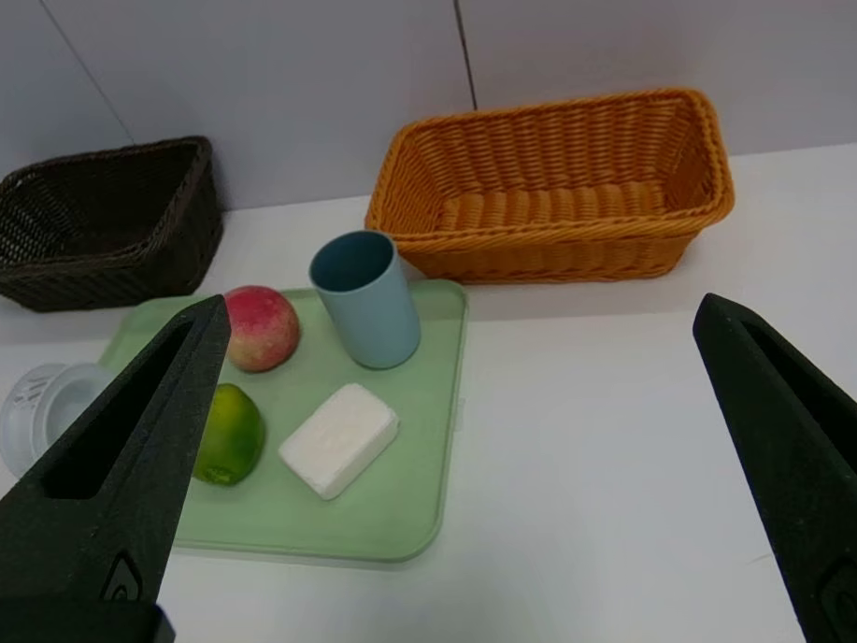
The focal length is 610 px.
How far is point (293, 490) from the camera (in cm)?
46.9
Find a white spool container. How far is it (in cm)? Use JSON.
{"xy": [33, 417], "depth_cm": 45.5}
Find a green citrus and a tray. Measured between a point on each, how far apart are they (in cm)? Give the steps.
Green citrus: pixel (237, 438), depth ≈ 45.9 cm
Tray: pixel (383, 522), depth ≈ 43.4 cm
Gap across the image ≈ 12.5 cm
Depth gap = 45.9 - 43.4 = 2.5 cm
Straight-line distance = √(gap across the image² + depth gap²) = √(12.5² + 2.5²) = 12.7 cm
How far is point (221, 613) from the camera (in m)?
0.422
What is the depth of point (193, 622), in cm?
42.2
